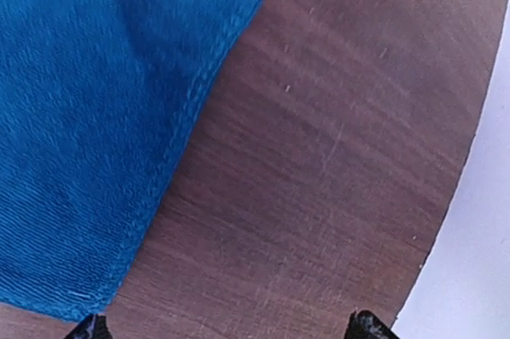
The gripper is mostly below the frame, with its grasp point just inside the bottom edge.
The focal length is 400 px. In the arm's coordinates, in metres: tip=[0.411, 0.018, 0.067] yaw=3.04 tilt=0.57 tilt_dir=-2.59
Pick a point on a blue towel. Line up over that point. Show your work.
Blue towel: pixel (41, 35)
Where the gripper would land: (163, 260)
Error right in the image ≈ -0.040 m
Error up in the image ≈ 0.082 m
Image right, in the arm's axes = (cos(yaw), sin(yaw)) = (cos(3.04), sin(3.04)) = (-0.995, 0.101)
Image up, in the arm's axes = (-sin(yaw), cos(yaw)) = (-0.101, -0.995)
Move = error right × image right + error up × image up = -0.040 × (-0.995, 0.101) + 0.082 × (-0.101, -0.995) = (0.032, -0.086) m
Target = tip + move = (0.411, 0.018) + (0.032, -0.086) = (0.443, -0.068) m
Distance to move = √(0.032² + (-0.086)²) = 0.092 m
Already lined up (within 0.02 m)? 0.092 ≥ 0.02, so no
